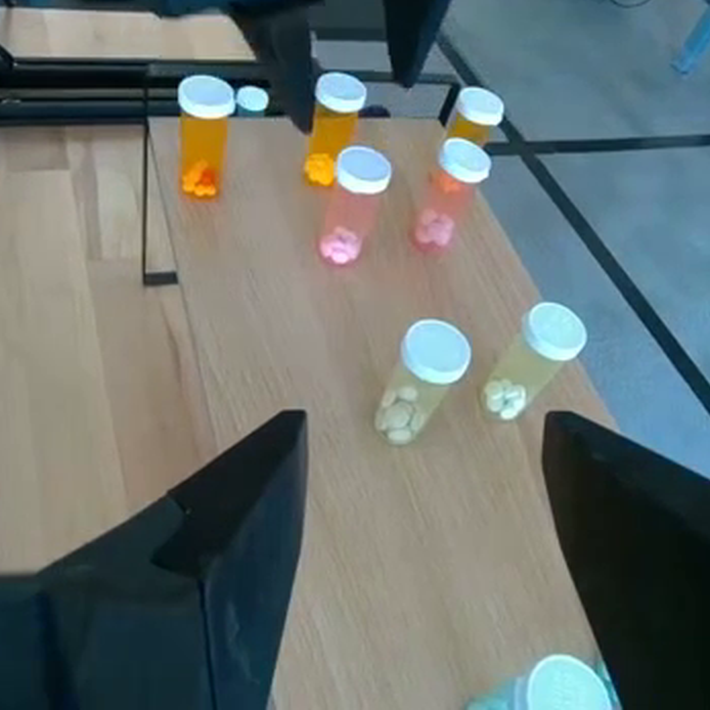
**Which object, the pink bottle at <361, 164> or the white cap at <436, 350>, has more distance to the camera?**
the pink bottle

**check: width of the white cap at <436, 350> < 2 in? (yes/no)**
yes

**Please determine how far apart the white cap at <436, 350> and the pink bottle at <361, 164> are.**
11 cm

